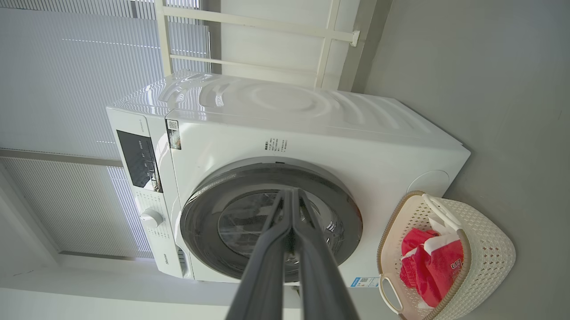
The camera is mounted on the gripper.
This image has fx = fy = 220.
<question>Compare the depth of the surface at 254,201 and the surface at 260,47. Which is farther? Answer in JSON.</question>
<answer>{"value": "surface at 260,47"}</answer>
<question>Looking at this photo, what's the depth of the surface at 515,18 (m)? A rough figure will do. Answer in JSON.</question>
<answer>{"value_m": 0.45}</answer>
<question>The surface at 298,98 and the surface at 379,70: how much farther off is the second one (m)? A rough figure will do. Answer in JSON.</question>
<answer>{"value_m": 0.46}</answer>
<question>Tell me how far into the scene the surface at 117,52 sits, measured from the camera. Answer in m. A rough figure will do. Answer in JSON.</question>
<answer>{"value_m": 1.29}</answer>
